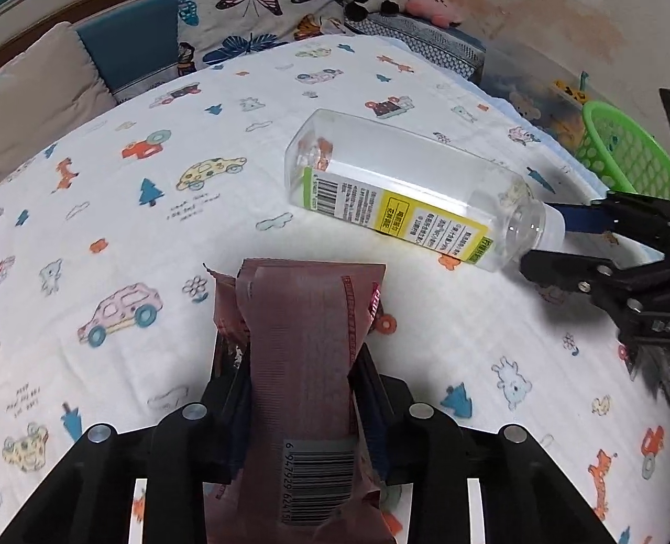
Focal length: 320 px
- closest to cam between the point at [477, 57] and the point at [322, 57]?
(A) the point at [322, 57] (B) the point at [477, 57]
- (A) the point at [322, 57]
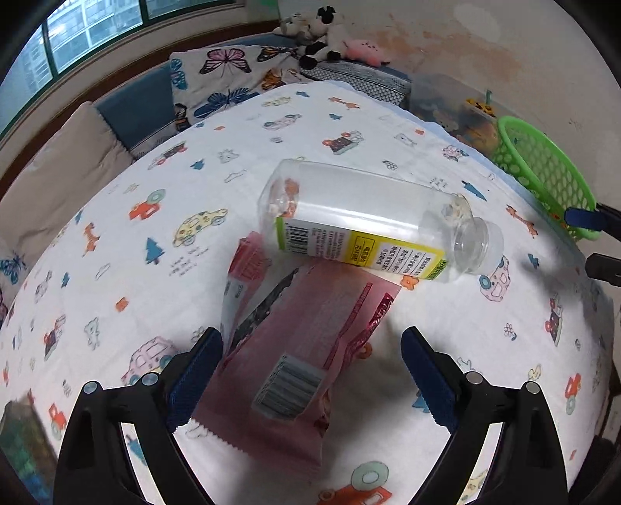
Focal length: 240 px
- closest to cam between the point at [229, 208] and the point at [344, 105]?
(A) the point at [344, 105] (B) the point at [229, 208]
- (B) the point at [229, 208]
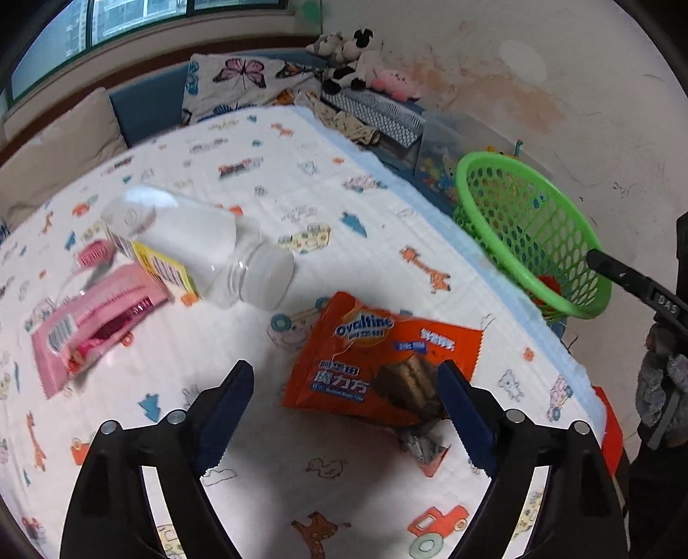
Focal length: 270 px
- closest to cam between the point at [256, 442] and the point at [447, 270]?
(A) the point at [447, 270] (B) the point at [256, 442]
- (B) the point at [256, 442]
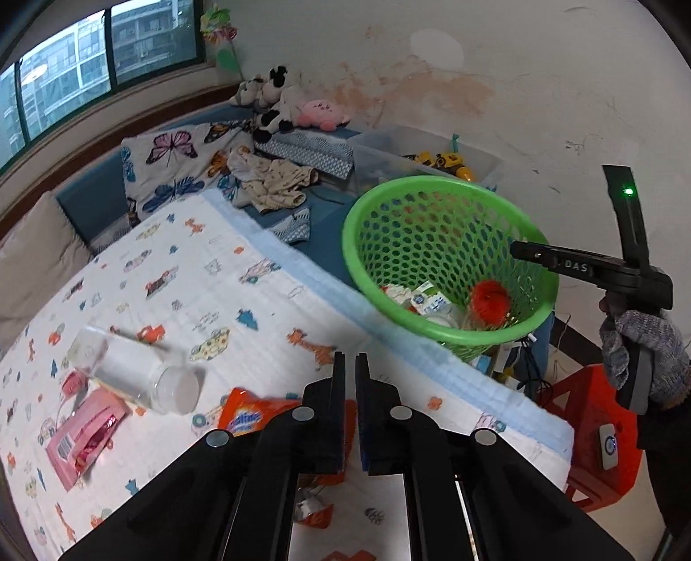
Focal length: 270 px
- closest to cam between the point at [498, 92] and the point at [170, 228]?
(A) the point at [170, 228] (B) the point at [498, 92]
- (A) the point at [170, 228]
